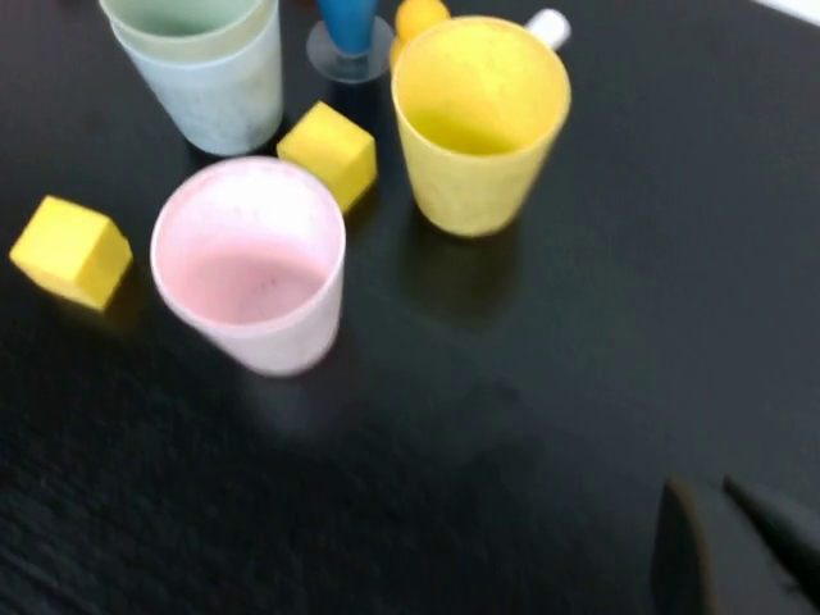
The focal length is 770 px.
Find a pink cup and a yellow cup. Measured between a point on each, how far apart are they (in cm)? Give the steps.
Pink cup: pixel (249, 236), depth: about 37.2 cm
Yellow cup: pixel (482, 96), depth: about 43.5 cm
Offset in the image plane: about 14.6 cm
Depth offset = 43.5 - 37.2 = 6.3 cm
Distance = sqrt(offset in the image plane^2 + depth offset^2) = sqrt(14.6^2 + 6.3^2) = 15.9 cm
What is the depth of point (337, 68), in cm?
47.4
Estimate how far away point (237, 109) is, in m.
0.410
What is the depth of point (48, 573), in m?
0.364
